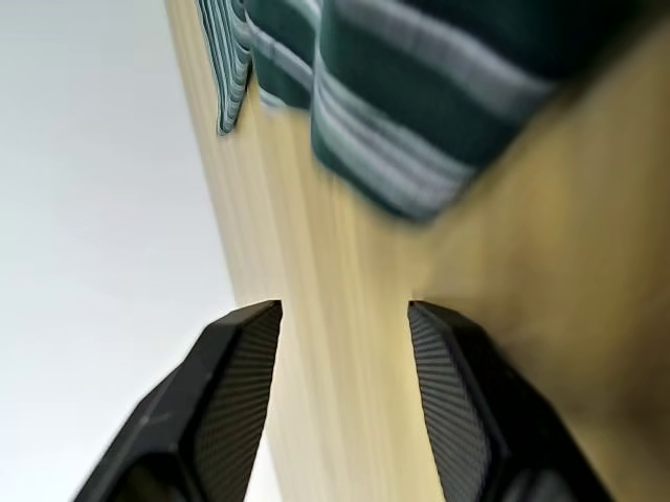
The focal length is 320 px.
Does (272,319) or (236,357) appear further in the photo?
(272,319)

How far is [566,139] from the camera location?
0.196 feet

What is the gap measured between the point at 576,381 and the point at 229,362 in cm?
7.4

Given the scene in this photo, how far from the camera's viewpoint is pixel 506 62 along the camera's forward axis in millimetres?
56

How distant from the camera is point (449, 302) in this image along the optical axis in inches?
3.60

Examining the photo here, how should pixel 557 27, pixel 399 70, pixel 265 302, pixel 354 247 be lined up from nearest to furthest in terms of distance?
1. pixel 557 27
2. pixel 399 70
3. pixel 265 302
4. pixel 354 247

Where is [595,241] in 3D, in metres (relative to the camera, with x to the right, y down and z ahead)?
(0.049, -0.006, 0.060)

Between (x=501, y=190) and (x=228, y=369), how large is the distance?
70 millimetres

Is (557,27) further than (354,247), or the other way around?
(354,247)

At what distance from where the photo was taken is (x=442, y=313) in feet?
0.276

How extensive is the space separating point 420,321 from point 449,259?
1.9 centimetres

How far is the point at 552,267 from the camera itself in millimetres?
67

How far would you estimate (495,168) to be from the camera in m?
0.071

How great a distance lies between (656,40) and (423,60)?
0.124 feet

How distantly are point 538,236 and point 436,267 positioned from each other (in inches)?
1.13

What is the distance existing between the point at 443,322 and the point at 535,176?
3.7 cm

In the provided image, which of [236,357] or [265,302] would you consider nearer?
[236,357]

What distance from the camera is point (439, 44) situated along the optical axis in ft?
0.207

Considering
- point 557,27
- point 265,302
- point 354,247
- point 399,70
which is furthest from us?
point 354,247

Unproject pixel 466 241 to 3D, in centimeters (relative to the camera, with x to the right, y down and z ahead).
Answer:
(3.2, -0.8, 8.0)

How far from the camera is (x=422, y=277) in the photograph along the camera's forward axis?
0.098 meters

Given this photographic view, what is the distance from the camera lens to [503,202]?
0.234 feet

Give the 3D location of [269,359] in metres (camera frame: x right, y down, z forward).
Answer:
(-0.020, 0.025, 0.090)
